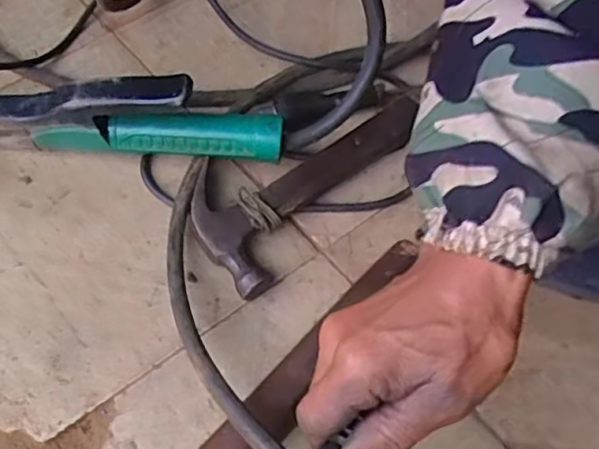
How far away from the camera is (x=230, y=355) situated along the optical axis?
0.433 metres

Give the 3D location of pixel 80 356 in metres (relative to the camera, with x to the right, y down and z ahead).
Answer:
(-0.156, 0.094, 0.417)

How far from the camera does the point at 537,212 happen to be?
1.011ft

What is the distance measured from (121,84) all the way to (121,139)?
0.176 ft

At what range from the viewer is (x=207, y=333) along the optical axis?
44.0cm

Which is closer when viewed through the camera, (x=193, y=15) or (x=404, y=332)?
(x=404, y=332)

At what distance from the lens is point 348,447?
1.019 feet

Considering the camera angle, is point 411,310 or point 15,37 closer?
point 411,310

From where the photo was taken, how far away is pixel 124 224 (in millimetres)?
475

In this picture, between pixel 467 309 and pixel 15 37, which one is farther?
pixel 15 37

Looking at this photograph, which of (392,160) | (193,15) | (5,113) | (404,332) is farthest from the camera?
(193,15)

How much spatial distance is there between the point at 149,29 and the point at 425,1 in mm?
268

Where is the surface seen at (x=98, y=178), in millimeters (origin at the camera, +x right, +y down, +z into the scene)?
(-167, -38, 494)

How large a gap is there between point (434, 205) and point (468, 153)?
0.040 m

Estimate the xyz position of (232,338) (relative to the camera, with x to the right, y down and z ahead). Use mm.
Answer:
(-49, 82, 441)

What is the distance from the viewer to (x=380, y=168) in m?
0.531

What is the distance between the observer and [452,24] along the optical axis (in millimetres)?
362

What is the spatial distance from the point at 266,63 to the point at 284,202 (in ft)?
0.547

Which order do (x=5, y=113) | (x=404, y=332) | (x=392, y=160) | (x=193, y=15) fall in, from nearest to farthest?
(x=404, y=332)
(x=5, y=113)
(x=392, y=160)
(x=193, y=15)

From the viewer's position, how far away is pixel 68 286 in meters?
0.441

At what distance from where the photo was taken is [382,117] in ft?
1.693

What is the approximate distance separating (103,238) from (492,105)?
0.288 m

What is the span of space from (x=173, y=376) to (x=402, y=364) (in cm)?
18.7
